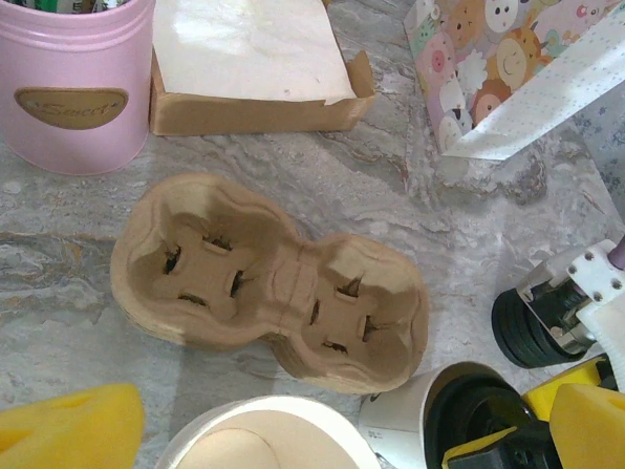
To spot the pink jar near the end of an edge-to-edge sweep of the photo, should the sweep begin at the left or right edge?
Right
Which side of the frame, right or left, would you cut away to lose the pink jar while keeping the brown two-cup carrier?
Left
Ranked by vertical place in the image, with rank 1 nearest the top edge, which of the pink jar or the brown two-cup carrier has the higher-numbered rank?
The brown two-cup carrier
